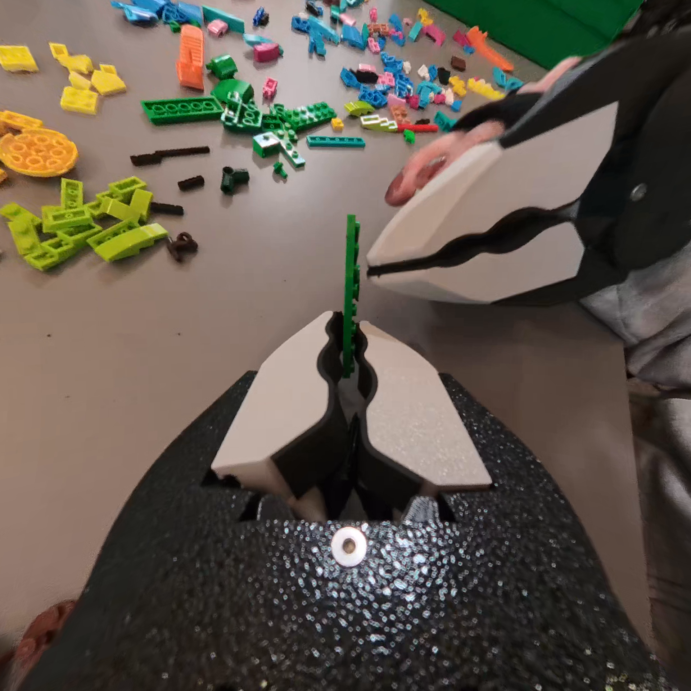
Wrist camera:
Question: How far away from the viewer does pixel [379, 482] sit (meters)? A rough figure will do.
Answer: Approximately 0.07 meters.

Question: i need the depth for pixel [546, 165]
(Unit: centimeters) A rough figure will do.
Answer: 10 centimeters, roughly.

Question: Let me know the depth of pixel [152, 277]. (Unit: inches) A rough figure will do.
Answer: 6 inches, roughly.

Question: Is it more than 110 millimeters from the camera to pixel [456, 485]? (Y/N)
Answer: N.

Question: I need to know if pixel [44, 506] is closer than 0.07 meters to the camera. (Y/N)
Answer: N.

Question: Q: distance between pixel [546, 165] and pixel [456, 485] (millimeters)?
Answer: The distance is about 107 millimeters.

